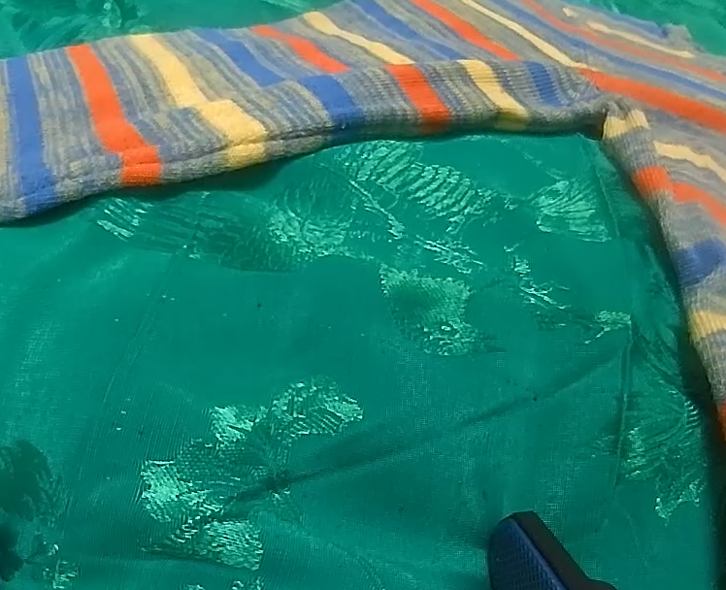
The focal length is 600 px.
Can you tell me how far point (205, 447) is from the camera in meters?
0.097

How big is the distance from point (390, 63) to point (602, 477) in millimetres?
154

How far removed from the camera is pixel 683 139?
0.194 m

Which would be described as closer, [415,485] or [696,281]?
[415,485]

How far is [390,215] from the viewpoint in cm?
14.6

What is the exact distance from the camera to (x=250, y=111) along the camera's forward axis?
16.4 cm

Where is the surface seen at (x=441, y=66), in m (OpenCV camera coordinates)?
(0.028, -0.075, 0.186)

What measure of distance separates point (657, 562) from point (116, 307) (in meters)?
0.119

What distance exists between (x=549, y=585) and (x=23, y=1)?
1.136ft

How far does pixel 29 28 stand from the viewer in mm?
231

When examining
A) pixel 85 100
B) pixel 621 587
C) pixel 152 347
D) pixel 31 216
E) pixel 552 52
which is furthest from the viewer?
pixel 552 52

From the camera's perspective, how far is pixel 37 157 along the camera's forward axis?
0.480ft

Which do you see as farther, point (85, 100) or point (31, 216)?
point (85, 100)

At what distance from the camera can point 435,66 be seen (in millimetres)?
185

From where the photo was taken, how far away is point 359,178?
0.504 feet

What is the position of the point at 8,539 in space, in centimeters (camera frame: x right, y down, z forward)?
(-5.9, 4.1, 8.1)

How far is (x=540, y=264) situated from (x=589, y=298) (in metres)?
0.015

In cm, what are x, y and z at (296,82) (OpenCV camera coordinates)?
(-1.9, -6.6, 17.6)

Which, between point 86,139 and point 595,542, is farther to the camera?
point 86,139

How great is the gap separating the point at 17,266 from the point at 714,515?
162mm

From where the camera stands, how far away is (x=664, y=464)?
4.19 inches

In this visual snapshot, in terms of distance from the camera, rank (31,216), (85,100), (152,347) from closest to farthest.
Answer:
(152,347)
(31,216)
(85,100)

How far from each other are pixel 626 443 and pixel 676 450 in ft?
0.042
